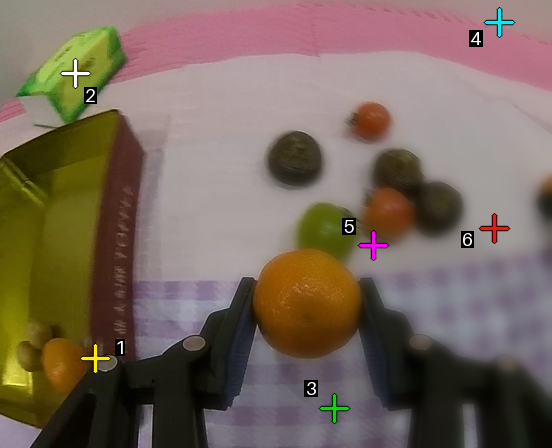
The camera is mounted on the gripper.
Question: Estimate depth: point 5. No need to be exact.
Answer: about 8 inches

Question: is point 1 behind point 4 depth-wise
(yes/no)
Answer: no

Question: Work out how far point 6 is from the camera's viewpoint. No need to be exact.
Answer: about 7 inches

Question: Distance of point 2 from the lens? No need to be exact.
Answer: about 10 inches

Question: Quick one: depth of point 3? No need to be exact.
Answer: about 6 inches

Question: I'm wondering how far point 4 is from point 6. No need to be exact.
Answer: about 17 inches

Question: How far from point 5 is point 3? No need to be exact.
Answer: about 4 inches

